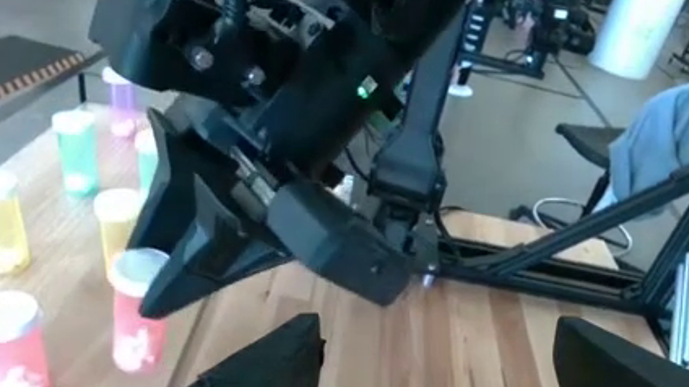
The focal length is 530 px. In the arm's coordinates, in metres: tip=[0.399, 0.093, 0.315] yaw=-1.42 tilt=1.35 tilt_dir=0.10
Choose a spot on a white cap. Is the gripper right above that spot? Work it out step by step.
White cap: pixel (0, 317)
Where the gripper would land: below the picture
Gap right in the picture ≈ -0.172 m
Gap up in the picture ≈ 0.102 m
Picture right, in the arm's axes = (cos(yaw), sin(yaw)) = (cos(-1.42), sin(-1.42)) = (0.150, -0.989)
Picture up, in the arm's axes = (-sin(yaw), cos(yaw)) = (0.989, 0.150)
Move = gap right × picture right + gap up × picture up = -0.172 × (0.150, -0.989) + 0.102 × (0.989, 0.150) = (0.075, 0.185) m
Goal = tip + move = (0.399, 0.093) + (0.075, 0.185) = (0.474, 0.278) m
Distance to move = √(0.075² + 0.185²) = 0.200 m
Lined up (within 0.02 m)? 0.200 ≥ 0.02, so no
